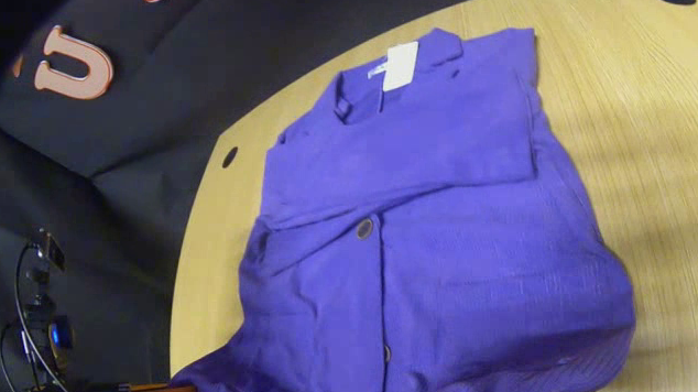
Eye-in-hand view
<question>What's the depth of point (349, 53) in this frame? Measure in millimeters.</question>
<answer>roughly 630 mm</answer>
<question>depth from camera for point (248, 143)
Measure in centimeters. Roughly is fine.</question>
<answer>roughly 71 cm</answer>
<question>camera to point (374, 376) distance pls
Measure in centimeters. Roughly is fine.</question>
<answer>roughly 25 cm</answer>
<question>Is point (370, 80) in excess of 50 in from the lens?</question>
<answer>nope</answer>
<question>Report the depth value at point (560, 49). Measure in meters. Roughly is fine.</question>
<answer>roughly 0.31 m</answer>
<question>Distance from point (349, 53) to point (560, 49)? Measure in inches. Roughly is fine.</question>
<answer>roughly 16 in</answer>
